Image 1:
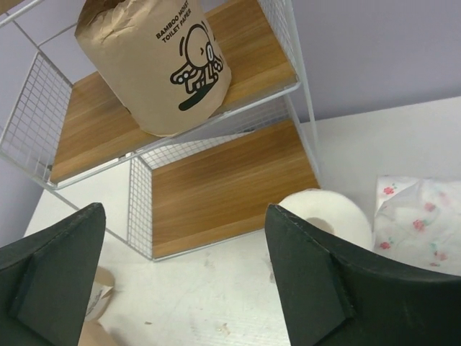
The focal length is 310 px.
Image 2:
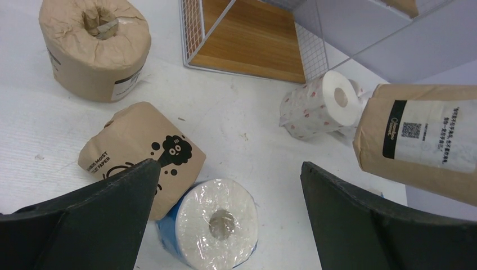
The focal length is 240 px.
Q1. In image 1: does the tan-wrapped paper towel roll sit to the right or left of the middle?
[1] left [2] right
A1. 1

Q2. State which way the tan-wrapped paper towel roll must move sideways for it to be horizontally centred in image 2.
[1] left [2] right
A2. 2

